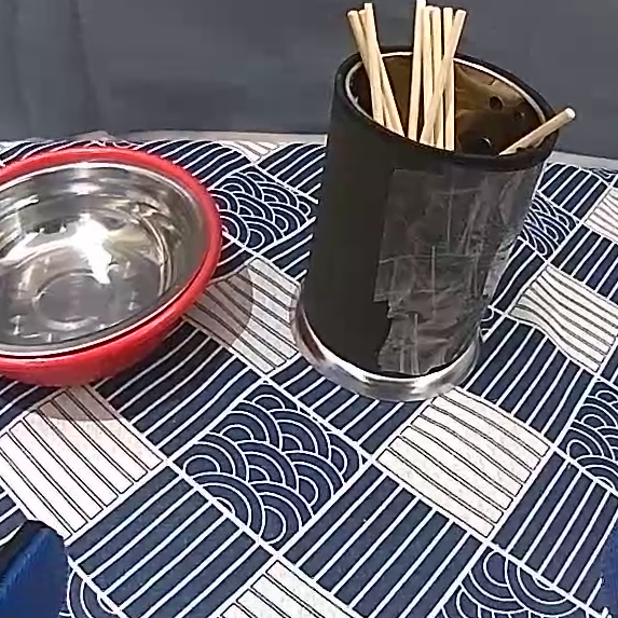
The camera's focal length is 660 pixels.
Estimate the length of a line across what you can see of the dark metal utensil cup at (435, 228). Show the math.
True size ≈ 9.6 cm
Opposite edges: (318, 208), (514, 242)
Size in the image = √((514 - 318)² + (242 - 208)²) = 199 px
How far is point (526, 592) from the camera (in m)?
0.31
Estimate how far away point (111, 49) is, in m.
0.44
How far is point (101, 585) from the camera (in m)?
0.28
